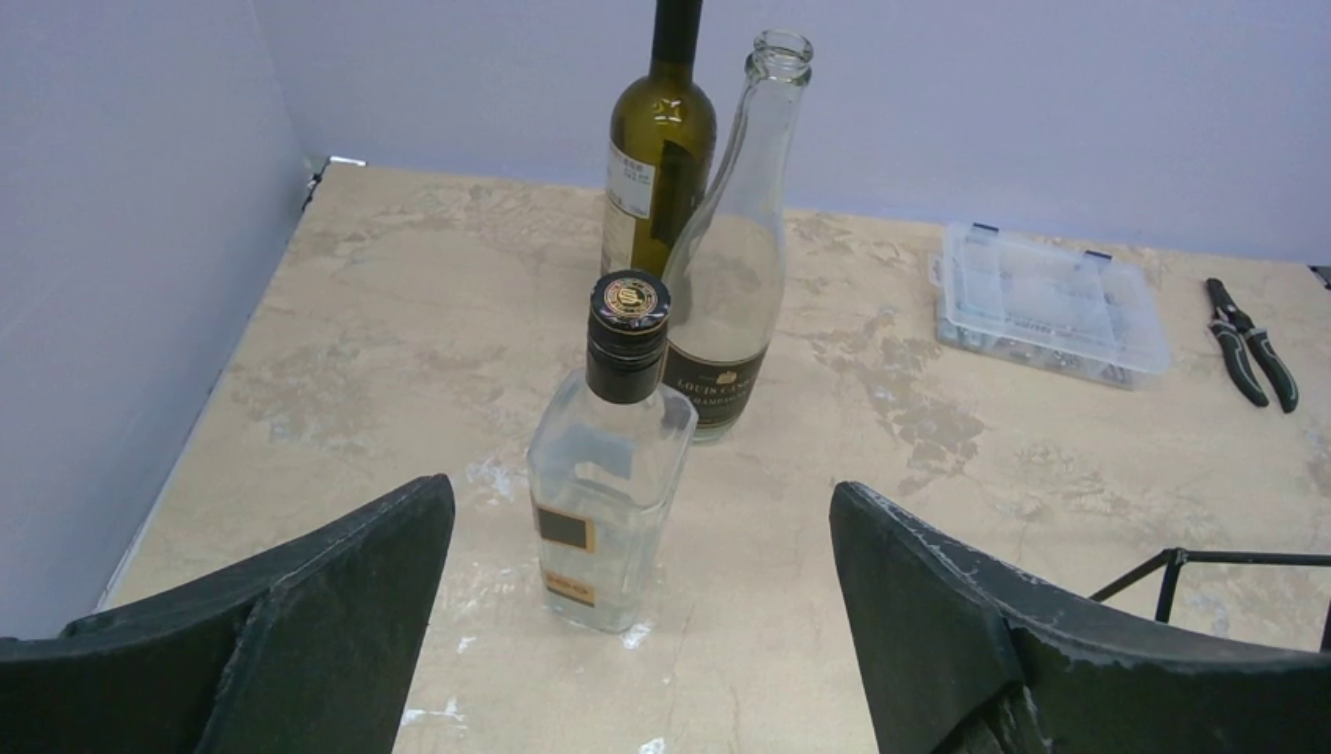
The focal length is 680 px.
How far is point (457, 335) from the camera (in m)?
0.570
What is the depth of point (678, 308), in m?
0.434
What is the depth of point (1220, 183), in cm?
71.0
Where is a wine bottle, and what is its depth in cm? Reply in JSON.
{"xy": [663, 118], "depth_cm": 44.3}
